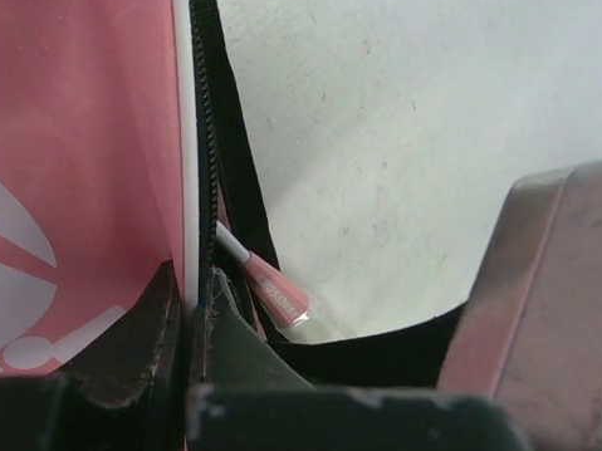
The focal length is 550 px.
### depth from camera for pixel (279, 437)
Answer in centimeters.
3.2 cm

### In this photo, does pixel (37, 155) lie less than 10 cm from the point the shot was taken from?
no

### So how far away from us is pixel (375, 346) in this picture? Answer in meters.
0.161 m

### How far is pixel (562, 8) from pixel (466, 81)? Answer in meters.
0.112 m

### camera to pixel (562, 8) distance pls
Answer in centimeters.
40.2 cm

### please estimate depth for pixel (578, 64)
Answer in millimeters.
441 mm

